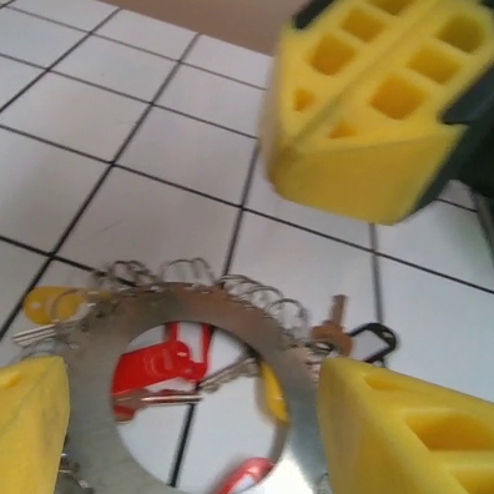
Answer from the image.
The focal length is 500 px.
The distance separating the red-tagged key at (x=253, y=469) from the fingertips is 14.9 cm.
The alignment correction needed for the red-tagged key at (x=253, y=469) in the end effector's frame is 2.8 cm right and 12.8 cm down.
